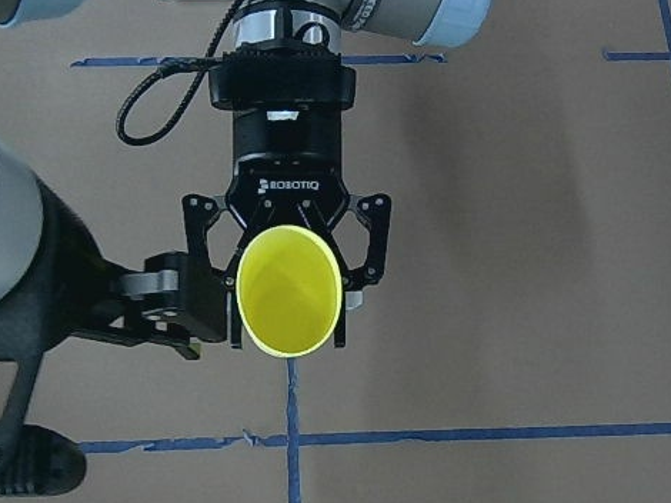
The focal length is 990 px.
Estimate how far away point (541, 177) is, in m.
0.96
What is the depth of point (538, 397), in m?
0.86
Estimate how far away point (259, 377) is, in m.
0.85
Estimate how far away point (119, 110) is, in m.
0.96
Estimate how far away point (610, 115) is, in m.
0.99
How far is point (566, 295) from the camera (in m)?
0.91
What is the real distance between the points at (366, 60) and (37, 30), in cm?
33.6
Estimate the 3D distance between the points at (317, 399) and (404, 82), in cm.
34.9
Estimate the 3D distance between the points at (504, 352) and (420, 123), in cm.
25.0
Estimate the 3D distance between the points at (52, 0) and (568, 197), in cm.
62.3
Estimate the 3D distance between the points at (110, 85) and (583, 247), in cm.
48.6
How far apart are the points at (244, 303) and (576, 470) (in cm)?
36.2
